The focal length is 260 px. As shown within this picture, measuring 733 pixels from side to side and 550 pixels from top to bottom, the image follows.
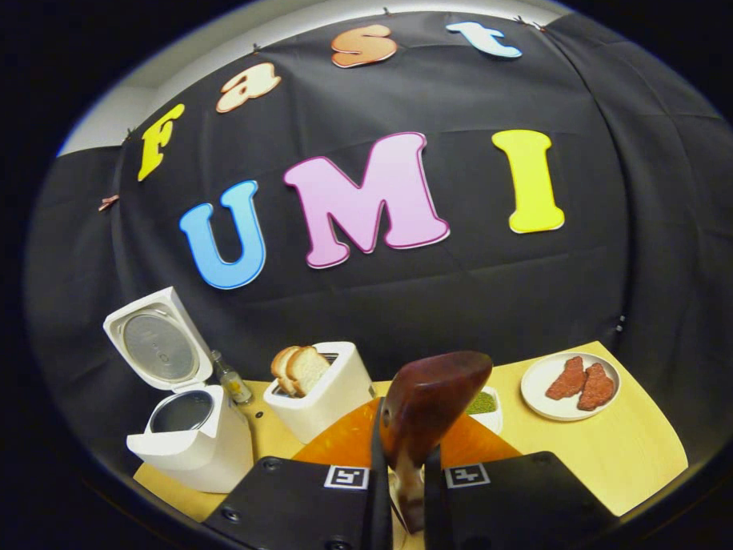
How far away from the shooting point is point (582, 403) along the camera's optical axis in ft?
0.85

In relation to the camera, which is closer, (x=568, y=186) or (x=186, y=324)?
(x=186, y=324)

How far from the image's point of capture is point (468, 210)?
0.55m

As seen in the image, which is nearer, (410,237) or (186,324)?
(186,324)

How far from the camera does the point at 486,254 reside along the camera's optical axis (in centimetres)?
56.5

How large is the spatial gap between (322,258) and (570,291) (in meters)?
0.68

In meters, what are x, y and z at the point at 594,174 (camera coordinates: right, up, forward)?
(0.606, 0.328, 0.438)

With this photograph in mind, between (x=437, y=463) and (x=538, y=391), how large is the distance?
0.45 m

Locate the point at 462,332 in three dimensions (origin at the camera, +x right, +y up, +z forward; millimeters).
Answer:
(247, -171, 623)

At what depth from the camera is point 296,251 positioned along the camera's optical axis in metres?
0.65

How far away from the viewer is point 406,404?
6.4 centimetres

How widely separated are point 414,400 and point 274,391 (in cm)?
43.3

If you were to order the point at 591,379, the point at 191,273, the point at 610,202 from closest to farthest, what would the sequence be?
the point at 591,379 → the point at 610,202 → the point at 191,273

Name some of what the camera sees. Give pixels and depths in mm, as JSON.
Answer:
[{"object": "wooden spoon", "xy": [430, 407], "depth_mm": 63}]

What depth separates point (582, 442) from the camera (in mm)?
197

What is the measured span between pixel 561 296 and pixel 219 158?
3.512 feet

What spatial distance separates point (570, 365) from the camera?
0.36 meters

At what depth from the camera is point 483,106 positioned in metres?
0.47
